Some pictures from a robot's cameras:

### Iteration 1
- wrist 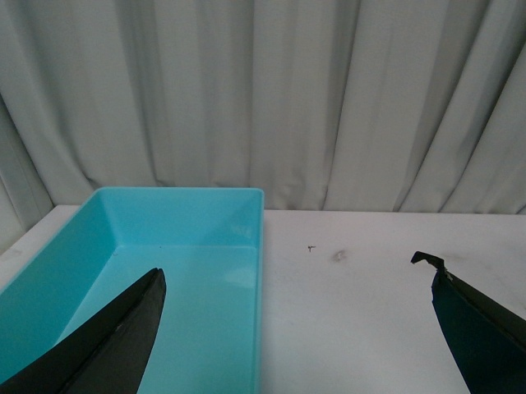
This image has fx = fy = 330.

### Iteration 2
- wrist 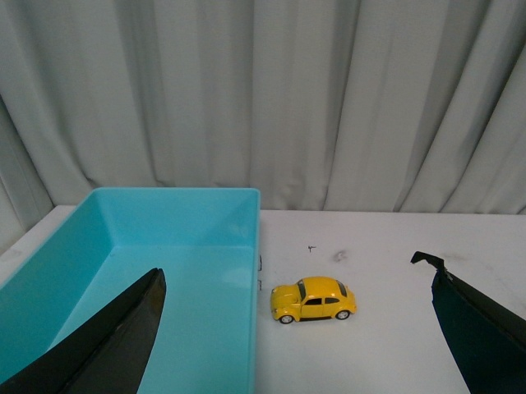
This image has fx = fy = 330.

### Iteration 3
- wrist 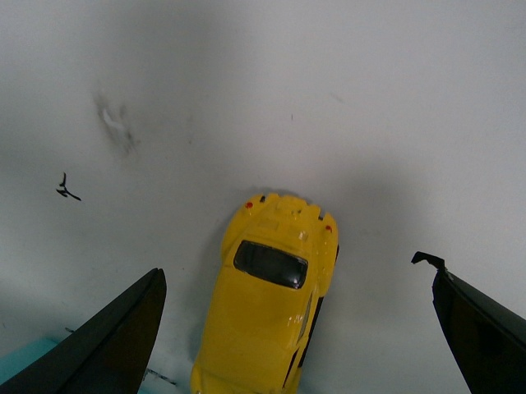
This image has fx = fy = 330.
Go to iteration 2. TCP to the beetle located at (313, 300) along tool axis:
8 in
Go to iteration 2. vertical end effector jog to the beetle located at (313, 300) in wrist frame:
down: 9 in
